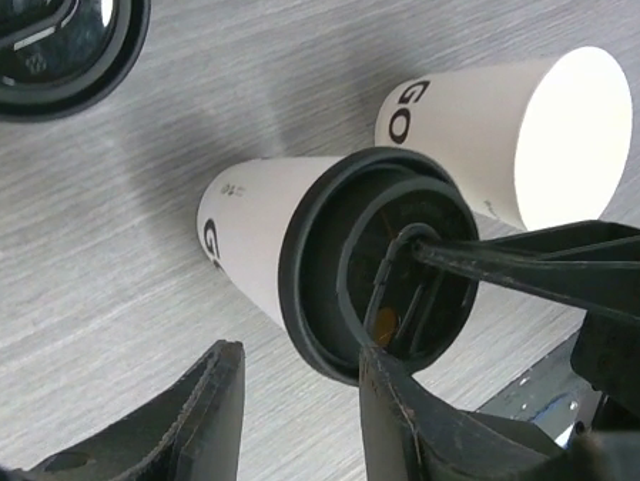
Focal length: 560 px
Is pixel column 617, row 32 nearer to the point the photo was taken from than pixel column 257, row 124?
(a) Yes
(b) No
b
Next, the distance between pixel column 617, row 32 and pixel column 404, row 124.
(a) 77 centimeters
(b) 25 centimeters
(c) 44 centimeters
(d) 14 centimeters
b
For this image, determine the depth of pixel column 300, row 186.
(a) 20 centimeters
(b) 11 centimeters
a
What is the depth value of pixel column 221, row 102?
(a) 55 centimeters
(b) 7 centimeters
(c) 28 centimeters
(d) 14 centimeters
c
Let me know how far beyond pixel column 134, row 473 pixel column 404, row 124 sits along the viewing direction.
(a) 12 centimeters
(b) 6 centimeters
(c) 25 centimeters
c
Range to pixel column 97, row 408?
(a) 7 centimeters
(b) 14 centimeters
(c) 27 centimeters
c
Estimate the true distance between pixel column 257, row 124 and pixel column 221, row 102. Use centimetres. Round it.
2 centimeters
